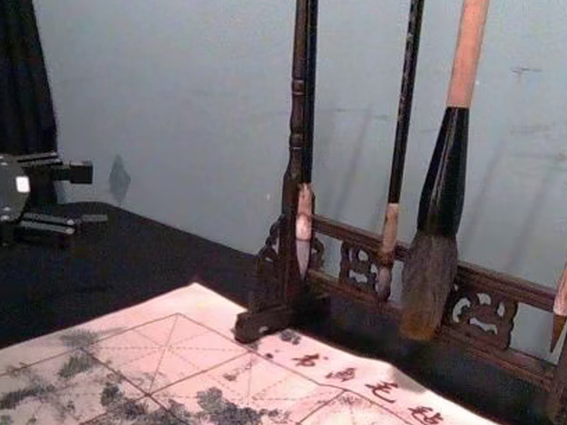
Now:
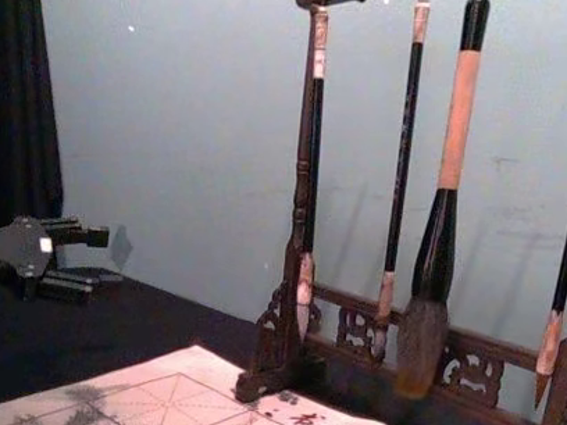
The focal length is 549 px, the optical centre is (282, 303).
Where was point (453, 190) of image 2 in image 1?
[464, 109]
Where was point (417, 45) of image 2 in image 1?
out of view
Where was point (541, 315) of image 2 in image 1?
[562, 246]
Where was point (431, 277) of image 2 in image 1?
[439, 208]
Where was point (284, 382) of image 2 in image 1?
[285, 320]
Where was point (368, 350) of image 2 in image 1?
[373, 288]
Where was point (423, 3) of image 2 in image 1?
out of view
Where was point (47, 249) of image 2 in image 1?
[25, 189]
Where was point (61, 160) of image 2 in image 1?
[51, 87]
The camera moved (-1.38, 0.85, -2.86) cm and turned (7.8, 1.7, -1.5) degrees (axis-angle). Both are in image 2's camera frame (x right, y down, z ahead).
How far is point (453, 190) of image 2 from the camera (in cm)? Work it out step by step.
Same point in image 1: (464, 109)
Lens distortion: small
With the camera's turn undone = (464, 109) rotated by (-7.8, -1.7, 1.5) degrees = (444, 195)
Shift in x = 444 - 453 = -9 px, too small to triangulate
Depth ≈ 34.1 cm
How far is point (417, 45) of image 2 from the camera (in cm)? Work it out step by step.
Same point in image 1: out of view, so can't triangulate
Depth ≈ 35.1 cm
